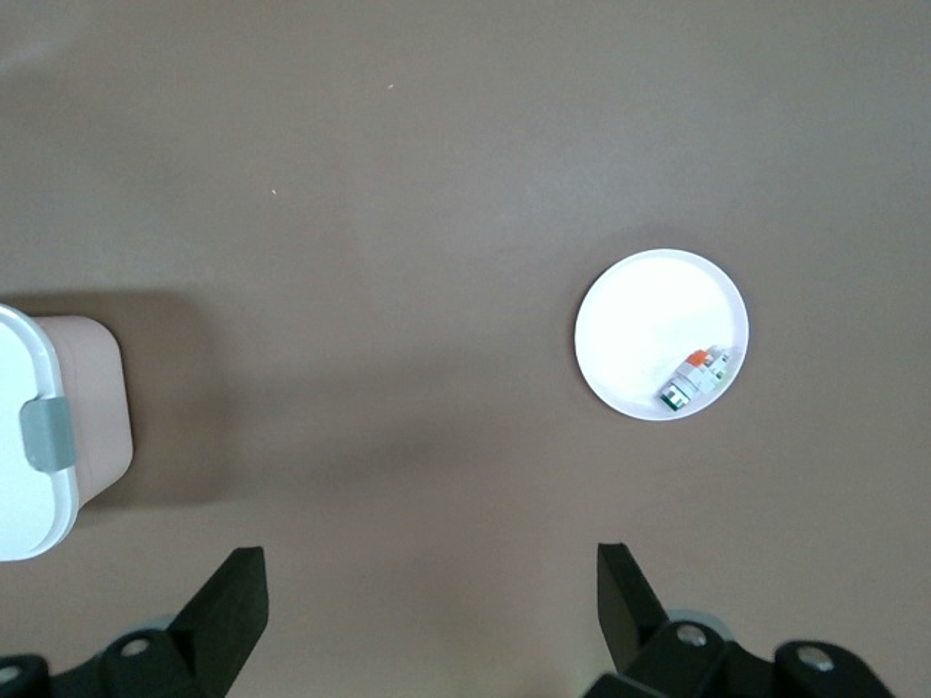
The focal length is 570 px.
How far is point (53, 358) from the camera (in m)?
0.49
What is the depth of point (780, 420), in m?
0.63
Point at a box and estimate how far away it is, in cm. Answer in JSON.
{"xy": [38, 438], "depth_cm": 48.7}
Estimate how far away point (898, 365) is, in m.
0.61
